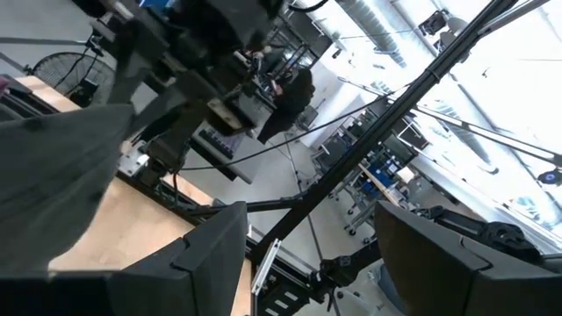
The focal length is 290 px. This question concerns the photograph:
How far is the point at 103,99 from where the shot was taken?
1788mm

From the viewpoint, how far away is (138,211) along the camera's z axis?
0.643 meters

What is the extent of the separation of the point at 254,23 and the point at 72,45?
138.95 inches

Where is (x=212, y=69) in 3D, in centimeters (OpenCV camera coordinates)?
(-6.2, -8.0, 25.0)

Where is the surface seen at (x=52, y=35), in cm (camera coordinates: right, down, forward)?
(-222.2, -120.6, 270.4)

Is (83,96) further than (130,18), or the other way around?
(83,96)

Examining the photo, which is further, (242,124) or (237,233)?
(242,124)

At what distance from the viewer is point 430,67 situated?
0.666 m

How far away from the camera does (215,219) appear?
8.7 centimetres

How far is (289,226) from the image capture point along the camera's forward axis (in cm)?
77.6

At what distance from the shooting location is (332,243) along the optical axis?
3.999 metres

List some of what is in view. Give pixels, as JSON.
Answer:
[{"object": "grey cloth", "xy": [53, 175]}]

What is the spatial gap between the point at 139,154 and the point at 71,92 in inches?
53.12

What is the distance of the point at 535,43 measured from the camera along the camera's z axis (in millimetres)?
2806

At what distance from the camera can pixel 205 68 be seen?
24.7 centimetres

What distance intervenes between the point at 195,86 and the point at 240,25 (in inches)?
2.41

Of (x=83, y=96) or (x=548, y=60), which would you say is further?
(x=548, y=60)

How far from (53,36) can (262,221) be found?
107.92 inches
